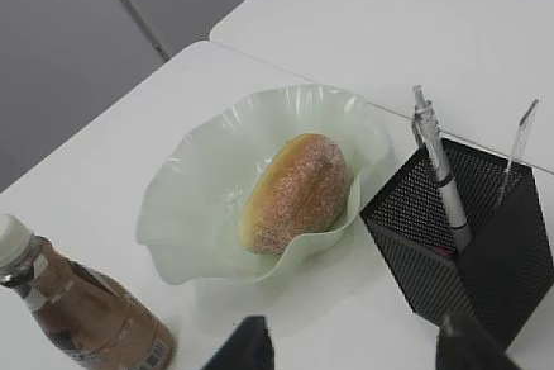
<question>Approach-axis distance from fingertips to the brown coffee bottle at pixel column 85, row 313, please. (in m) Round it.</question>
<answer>0.25 metres</answer>
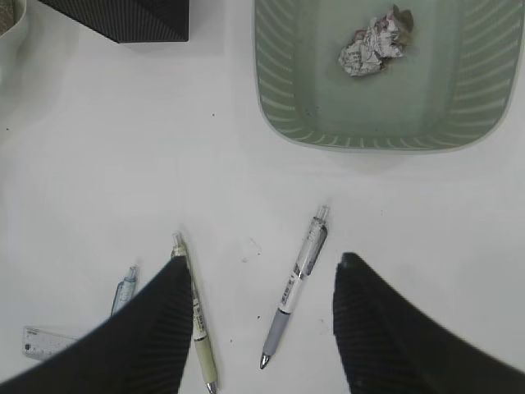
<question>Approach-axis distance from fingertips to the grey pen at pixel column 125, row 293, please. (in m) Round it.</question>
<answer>0.20 metres</answer>
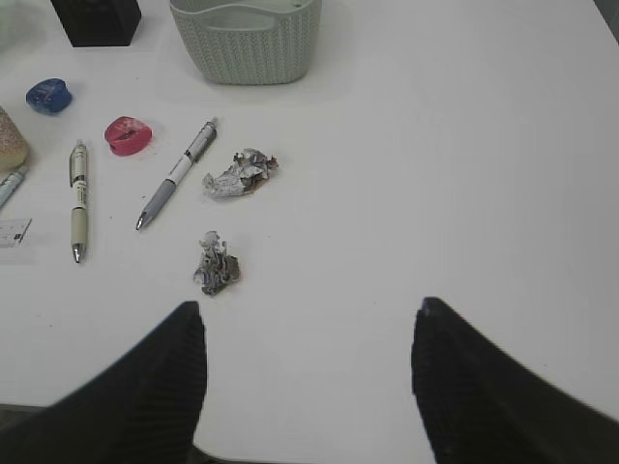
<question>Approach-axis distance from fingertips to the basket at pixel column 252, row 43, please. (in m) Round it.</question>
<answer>0.40 metres</answer>
